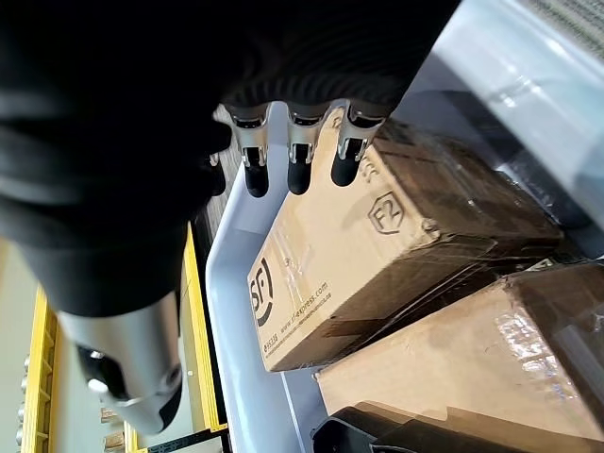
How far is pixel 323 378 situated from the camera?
384 mm

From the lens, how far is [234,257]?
474 millimetres

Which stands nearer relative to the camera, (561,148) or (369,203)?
(561,148)

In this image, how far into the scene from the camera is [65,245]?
0.05m

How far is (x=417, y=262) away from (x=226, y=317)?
344 millimetres

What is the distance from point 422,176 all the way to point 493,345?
13.6 cm

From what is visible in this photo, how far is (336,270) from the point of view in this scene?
0.901 ft

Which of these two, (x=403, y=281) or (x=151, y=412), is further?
(x=403, y=281)

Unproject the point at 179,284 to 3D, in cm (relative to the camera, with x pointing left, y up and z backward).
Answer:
(2.6, -1.1, -7.2)

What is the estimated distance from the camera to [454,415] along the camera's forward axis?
221 mm

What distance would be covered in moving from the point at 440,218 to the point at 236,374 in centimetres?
36.9

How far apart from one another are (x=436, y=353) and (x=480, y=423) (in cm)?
5.0

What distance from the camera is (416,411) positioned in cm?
25.2

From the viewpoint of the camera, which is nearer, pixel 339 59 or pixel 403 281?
pixel 339 59

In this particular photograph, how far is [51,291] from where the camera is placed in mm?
60

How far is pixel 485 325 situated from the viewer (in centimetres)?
20.1

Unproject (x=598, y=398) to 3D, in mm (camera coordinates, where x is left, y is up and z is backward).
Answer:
(-168, -85, -158)

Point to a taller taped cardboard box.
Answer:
[377, 255]
